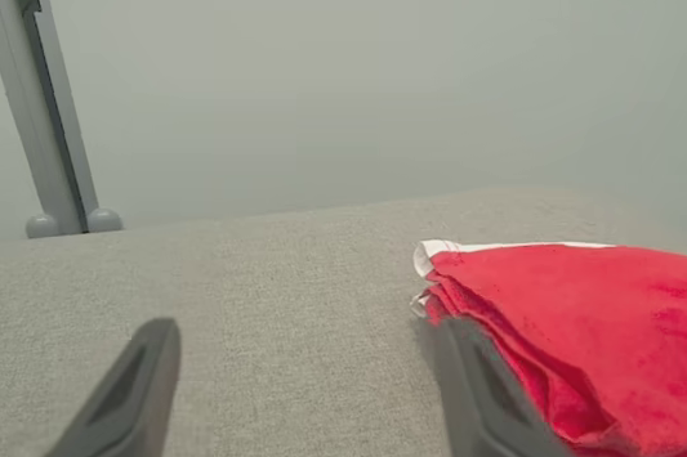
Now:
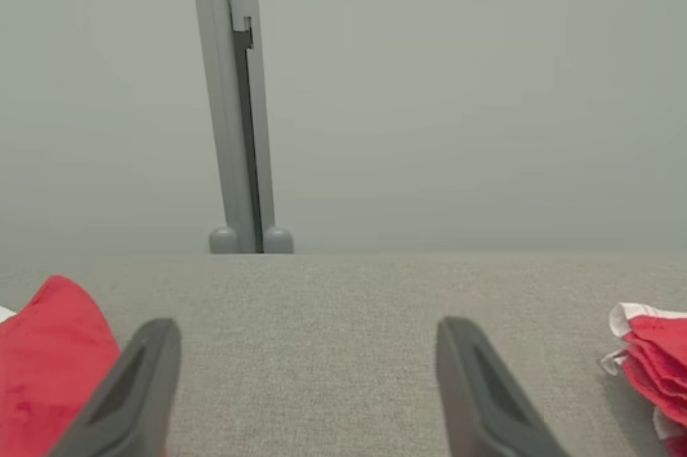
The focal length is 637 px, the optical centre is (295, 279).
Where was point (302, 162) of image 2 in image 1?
[120, 136]
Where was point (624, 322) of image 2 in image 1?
[427, 260]
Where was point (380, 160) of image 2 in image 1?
[204, 126]
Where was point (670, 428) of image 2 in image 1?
hidden
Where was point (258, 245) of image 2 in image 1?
[82, 230]
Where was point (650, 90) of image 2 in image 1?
[461, 36]
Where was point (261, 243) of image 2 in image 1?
[85, 228]
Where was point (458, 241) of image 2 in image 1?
[296, 205]
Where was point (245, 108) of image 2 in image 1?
[47, 80]
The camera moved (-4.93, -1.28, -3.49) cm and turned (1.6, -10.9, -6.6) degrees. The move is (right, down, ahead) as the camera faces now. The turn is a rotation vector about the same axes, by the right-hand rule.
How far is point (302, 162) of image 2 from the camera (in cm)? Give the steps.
Same point in image 1: (120, 136)
Lens distortion: small
Corrected for the turn = (120, 136) rotated by (-1.6, 10.9, 6.6) degrees = (261, 147)
Shift in x = 261 - 302 = -41 px
Pixels from centre = 261 - 295 = -34 px
Depth = (focal length × move right - pixels from centre × move ahead) / shift = (637 × (-4.93) - (-34) × (-3.49)) / (-41) = (-3140.41 - 118.66) / (-41) = -3259.07 / (-41) = 79.5 cm
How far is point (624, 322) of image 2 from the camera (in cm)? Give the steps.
Same point in image 1: (427, 260)
Lens distortion: small
Corrected for the turn = (427, 260) rotated by (-1.6, 10.9, 6.6) degrees = (560, 301)
Shift in x = 560 - 624 = -64 px
Pixels from centre = 560 - 295 = 265 px
Depth = (focal length × move right - pixels from centre × move ahead) / shift = (637 × (-4.93) - 265 × (-3.49)) / (-64) = (-3140.41 - (-924.85)) / (-64) = -2215.56 / (-64) = 34.6 cm
